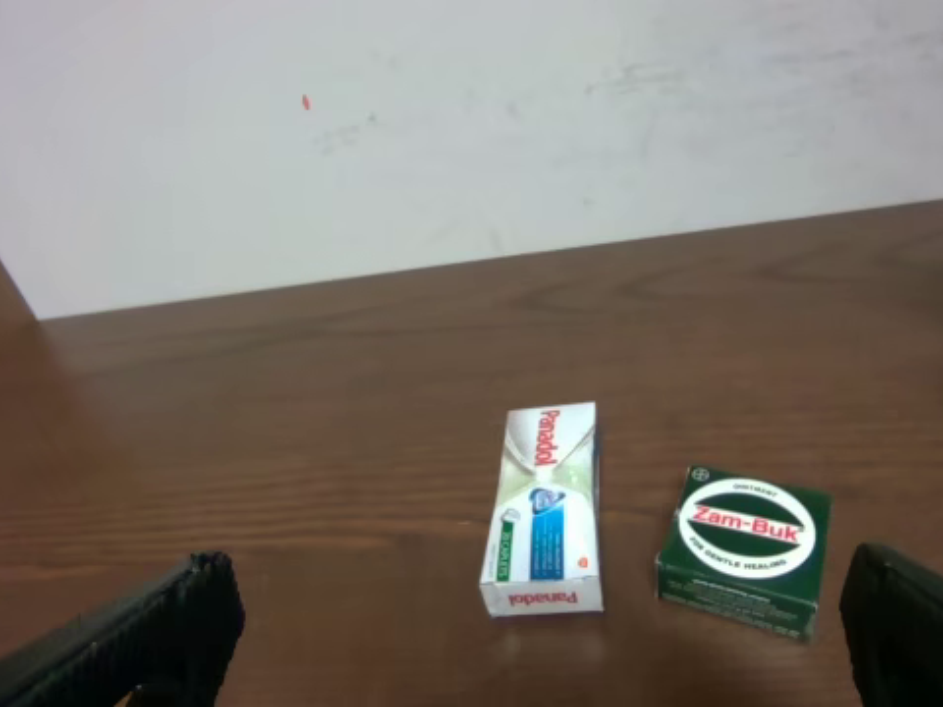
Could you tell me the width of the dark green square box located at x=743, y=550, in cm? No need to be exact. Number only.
6
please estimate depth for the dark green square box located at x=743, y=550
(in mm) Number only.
261
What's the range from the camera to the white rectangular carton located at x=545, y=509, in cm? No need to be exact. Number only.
29
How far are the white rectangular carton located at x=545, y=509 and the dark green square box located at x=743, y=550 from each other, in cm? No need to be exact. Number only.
9
